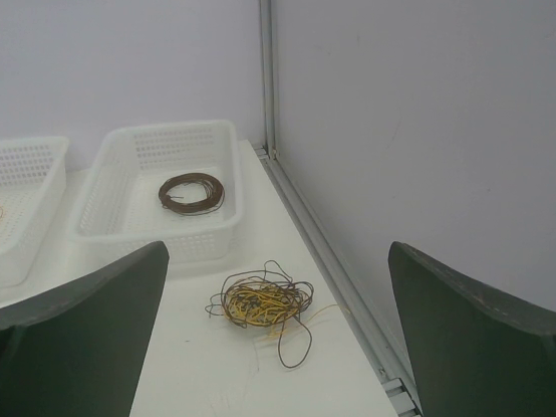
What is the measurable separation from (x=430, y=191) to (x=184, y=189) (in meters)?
0.523

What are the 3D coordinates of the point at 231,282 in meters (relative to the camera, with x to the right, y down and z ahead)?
(-0.074, 0.117, 0.620)

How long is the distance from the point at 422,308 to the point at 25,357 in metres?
0.098

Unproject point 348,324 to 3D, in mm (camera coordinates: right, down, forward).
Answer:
(101, 165, 559)

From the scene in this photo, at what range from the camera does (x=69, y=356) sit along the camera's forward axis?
83mm

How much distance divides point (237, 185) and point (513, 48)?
0.439 m

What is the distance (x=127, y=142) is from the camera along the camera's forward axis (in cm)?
82.1

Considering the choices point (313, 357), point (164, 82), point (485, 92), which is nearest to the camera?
point (485, 92)

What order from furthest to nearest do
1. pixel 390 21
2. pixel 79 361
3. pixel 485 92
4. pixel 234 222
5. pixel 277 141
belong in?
1. pixel 277 141
2. pixel 234 222
3. pixel 390 21
4. pixel 485 92
5. pixel 79 361

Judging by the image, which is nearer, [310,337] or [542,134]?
[542,134]

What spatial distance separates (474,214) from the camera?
381 millimetres

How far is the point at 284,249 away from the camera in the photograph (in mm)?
674

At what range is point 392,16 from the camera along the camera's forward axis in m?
0.439

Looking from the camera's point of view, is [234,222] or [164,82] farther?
[164,82]

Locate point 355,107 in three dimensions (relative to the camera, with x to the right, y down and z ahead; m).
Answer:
(0.112, -0.145, 0.560)

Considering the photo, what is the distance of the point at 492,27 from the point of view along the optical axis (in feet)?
1.046

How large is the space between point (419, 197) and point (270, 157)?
553mm

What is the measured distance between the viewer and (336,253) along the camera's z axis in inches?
26.79

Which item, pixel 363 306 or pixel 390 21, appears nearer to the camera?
pixel 390 21

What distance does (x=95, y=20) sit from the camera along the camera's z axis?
2.387ft

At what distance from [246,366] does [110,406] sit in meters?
0.435

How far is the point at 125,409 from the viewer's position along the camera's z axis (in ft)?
0.370

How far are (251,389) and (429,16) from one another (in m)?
0.464
